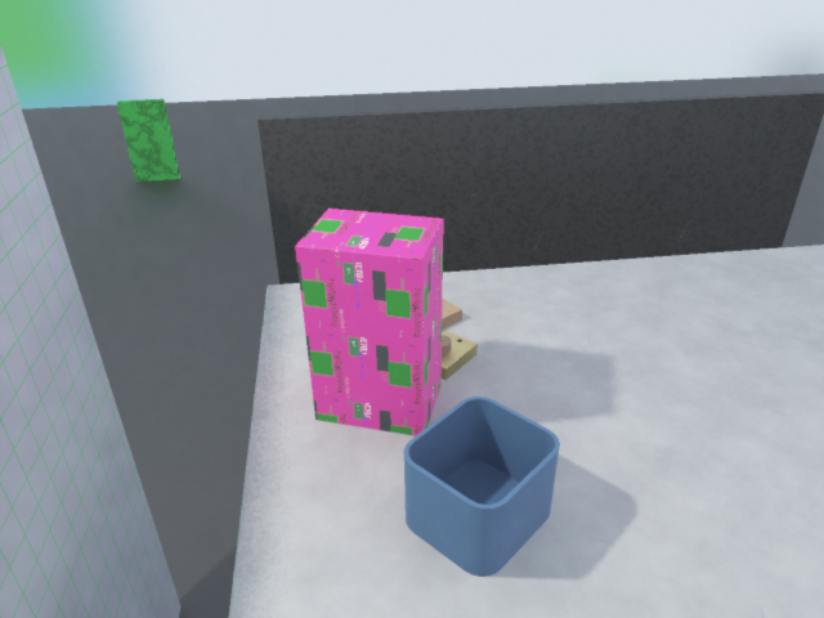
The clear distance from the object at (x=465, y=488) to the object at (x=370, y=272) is 54 millimeters.
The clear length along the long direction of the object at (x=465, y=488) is 109 millimeters.
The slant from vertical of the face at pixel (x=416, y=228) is 90 deg.
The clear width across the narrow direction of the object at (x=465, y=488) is 97 millimeters.
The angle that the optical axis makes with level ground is 32 deg.
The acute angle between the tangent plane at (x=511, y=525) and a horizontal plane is 90 deg.
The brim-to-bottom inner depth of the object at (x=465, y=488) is 80 millimeters.
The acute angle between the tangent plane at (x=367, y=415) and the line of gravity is 0 deg.
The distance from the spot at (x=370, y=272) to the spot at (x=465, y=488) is 231 millimeters.
